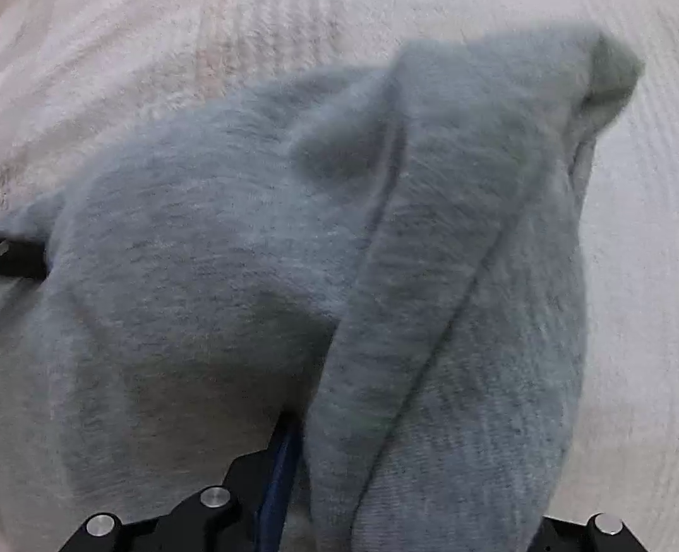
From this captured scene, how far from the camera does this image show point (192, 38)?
0.20 m

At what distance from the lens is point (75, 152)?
0.684 ft

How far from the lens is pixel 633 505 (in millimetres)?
124

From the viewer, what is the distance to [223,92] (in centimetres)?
18.8

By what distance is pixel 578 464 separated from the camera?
135 mm

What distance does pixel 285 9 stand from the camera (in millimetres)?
186

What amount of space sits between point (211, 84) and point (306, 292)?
0.511 feet

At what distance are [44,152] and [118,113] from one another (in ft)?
0.26

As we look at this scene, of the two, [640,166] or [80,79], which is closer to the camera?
[640,166]

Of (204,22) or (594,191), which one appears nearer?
(594,191)

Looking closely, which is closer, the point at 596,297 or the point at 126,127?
the point at 596,297

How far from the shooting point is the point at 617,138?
14.4 centimetres

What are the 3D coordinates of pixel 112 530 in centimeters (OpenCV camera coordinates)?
(-4.9, 5.1, 5.9)

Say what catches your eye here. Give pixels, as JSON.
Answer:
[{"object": "grey knitted garment", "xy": [197, 296]}]

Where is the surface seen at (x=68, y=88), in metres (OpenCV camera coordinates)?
(-0.207, -0.154, 0.224)

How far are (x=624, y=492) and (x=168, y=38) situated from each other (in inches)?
14.26

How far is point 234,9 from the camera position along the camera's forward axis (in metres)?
0.19

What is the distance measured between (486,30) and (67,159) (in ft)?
0.86
